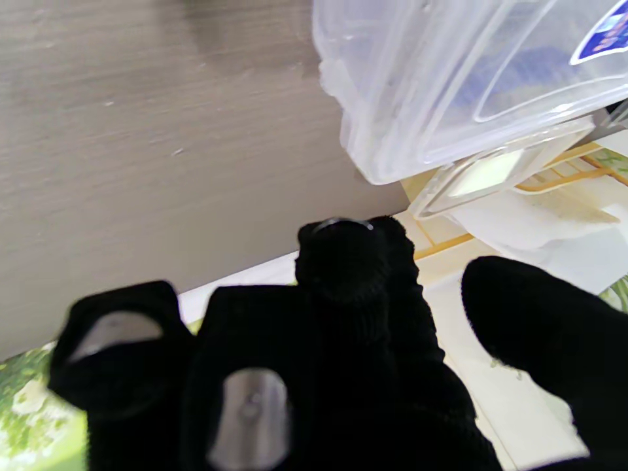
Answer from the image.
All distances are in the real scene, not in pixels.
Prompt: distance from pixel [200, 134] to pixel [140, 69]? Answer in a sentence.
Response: Taking depth into account, pixel [200, 134] and pixel [140, 69] are 2 in apart.

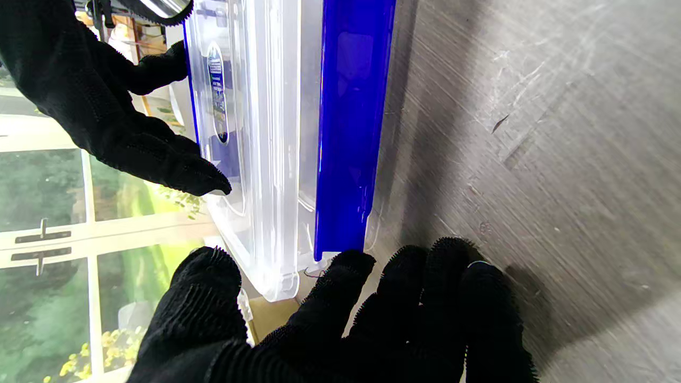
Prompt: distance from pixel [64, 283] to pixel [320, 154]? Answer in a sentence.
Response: Taking depth into account, pixel [64, 283] and pixel [320, 154] are 21 in apart.

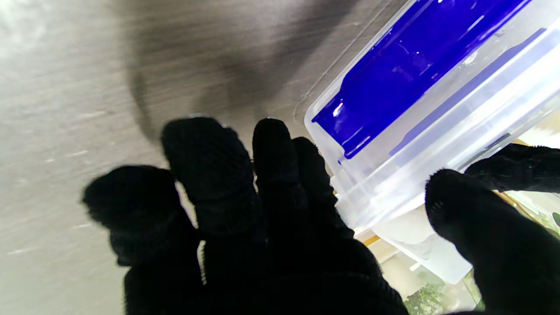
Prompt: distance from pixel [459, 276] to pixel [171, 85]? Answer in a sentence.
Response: Taking depth into account, pixel [459, 276] and pixel [171, 85] are 22 in apart.

